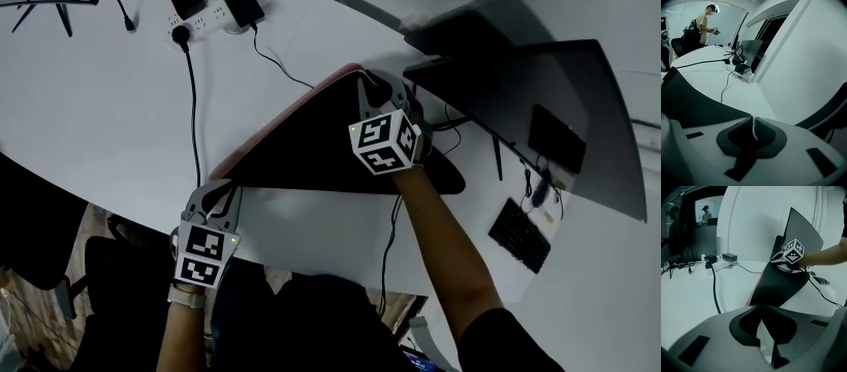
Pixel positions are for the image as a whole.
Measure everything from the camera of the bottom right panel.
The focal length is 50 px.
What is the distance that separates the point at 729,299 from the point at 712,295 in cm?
6.4

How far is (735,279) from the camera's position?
0.819ft

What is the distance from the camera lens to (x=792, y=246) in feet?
0.56

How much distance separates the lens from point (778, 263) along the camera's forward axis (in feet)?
0.97

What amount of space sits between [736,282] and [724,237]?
401 millimetres

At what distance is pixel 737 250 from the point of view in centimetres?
46.7

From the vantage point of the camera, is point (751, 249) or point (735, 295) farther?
point (751, 249)

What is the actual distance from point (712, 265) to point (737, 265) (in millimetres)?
149

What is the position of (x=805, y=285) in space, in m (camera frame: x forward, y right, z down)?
(0.288, 0.367, 0.045)

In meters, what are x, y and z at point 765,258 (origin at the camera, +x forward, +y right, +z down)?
(0.564, 0.118, -0.224)

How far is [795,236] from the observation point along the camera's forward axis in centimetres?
26.7

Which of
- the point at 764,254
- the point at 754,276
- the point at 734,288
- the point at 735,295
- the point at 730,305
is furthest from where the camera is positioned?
the point at 764,254

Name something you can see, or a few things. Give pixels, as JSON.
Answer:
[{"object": "black mat", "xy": [777, 283]}]

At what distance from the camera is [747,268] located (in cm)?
34.1

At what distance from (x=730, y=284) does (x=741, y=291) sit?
57 mm

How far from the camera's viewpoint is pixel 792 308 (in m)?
0.15

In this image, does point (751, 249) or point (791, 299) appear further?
point (751, 249)

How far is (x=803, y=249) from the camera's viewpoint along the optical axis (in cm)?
17.1
